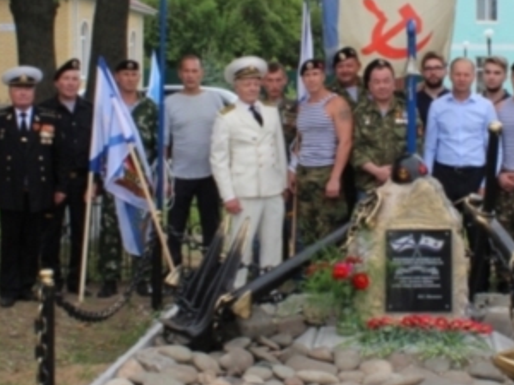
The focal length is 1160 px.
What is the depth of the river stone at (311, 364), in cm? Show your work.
Edges: (284, 362), (336, 367)
Physical span ≈ 31.0 cm
Span in the image = √((336 - 284)² + (367 - 362)²) = 52 px
Depth = focal length × physical span / span in the image = 1160 × 31.0 / 52 = 691.5 cm
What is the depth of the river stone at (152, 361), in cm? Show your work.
Edges: (141, 349), (172, 368)
Physical span ≈ 20.8 cm
Span in the image = √((172 - 141)² + (368 - 349)²) = 36 px
Depth = focal length × physical span / span in the image = 1160 × 20.8 / 36 = 670.2 cm
